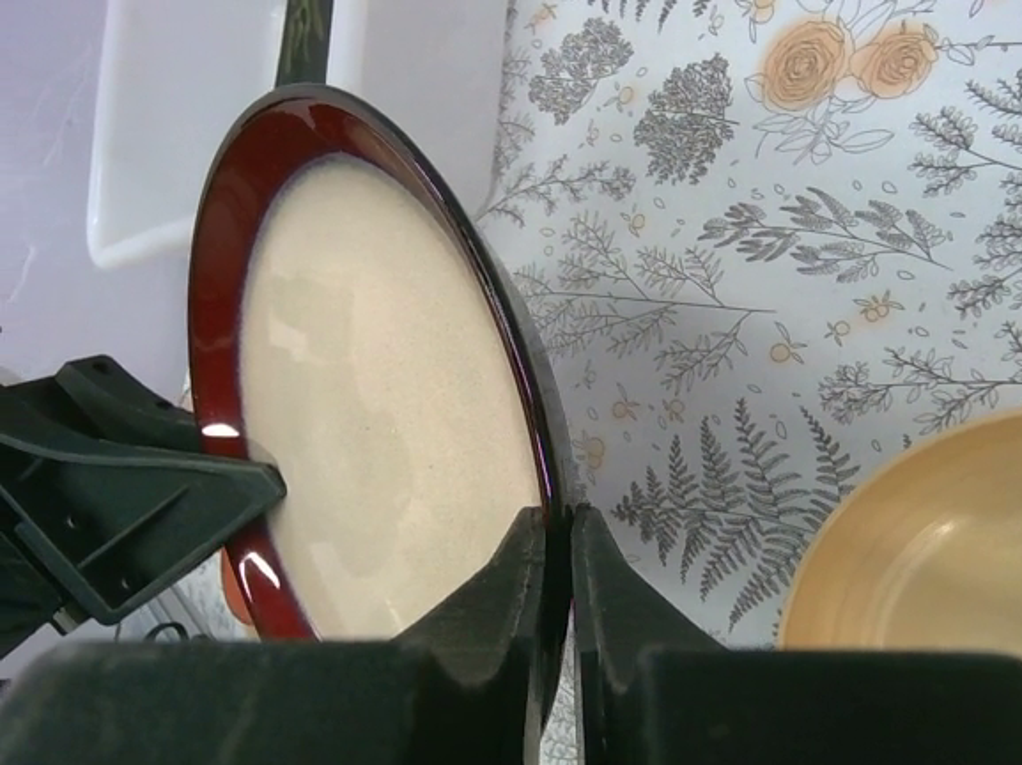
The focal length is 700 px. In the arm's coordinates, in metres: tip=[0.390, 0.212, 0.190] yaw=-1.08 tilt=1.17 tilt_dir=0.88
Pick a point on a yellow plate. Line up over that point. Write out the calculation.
Yellow plate: pixel (989, 540)
Going straight down, the gripper lands at: (821, 528)
Offset right in the image ≈ 0.050 m
Offset up in the image ≈ -0.005 m
Image right, in the arm's axes = (cos(yaw), sin(yaw)) = (cos(-1.08), sin(-1.08)) = (0.471, -0.882)
Image up, in the arm's axes = (-sin(yaw), cos(yaw)) = (0.882, 0.471)
Move = offset right × image right + offset up × image up = 0.050 × (0.471, -0.882) + (-0.005) × (0.882, 0.471) = (0.019, -0.046) m
New position = tip + move = (0.390, 0.212) + (0.019, -0.046) = (0.409, 0.166) m
Distance to move = √(0.019² + (-0.046)²) = 0.050 m
Lined up before the move (within 0.02 m)? 0.050 ≥ 0.02, so no
